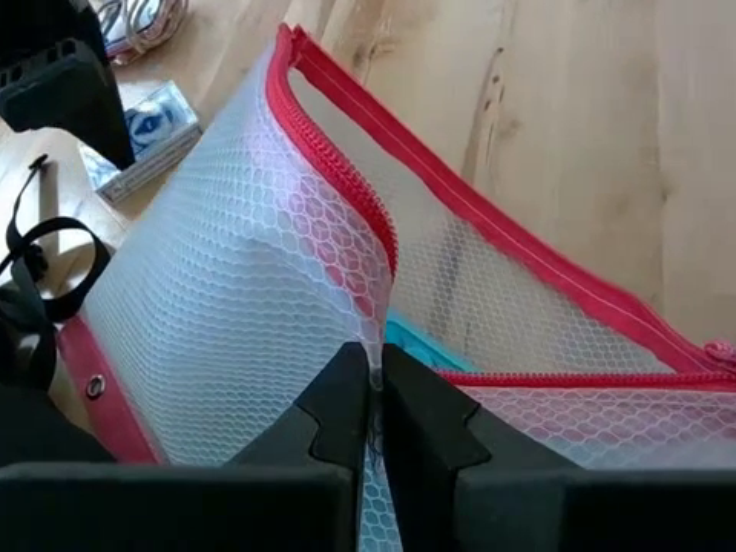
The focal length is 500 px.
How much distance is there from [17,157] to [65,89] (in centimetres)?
22.9

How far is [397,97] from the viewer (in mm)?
332

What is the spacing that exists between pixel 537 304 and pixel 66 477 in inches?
9.14

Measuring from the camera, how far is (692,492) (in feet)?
0.121

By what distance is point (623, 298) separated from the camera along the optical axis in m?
0.231

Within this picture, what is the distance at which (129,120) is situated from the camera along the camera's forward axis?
368 mm

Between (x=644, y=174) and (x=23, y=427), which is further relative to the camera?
(x=644, y=174)

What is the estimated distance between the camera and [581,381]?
216 mm

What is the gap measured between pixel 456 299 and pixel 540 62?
6.65 inches

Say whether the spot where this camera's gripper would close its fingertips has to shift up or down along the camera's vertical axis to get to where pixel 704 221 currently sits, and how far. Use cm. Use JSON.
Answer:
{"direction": "up", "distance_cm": 4.5}

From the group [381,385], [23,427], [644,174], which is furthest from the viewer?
[644,174]

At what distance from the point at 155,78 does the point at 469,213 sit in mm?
316

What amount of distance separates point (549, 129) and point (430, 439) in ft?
0.858

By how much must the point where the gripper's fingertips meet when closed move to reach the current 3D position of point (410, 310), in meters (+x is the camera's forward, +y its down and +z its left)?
(0.146, -0.002, -0.020)

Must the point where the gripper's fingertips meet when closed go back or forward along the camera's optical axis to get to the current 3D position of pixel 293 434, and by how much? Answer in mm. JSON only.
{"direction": "back", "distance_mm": 46}

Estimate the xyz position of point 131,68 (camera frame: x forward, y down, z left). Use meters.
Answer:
(0.440, -0.192, 0.219)

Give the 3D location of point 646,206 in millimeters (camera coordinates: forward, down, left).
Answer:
(252, -34, -135)

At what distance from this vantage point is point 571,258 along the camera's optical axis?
0.248m

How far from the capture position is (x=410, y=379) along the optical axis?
0.086m

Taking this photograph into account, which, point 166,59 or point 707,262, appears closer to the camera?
point 707,262

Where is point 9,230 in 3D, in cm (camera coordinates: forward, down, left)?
(35.9, -3.5, 27.7)

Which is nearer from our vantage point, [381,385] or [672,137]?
[381,385]

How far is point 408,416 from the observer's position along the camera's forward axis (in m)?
0.077

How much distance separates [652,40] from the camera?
0.986 ft

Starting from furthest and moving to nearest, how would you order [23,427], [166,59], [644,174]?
1. [166,59]
2. [644,174]
3. [23,427]

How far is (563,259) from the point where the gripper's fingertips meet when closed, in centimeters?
16.7
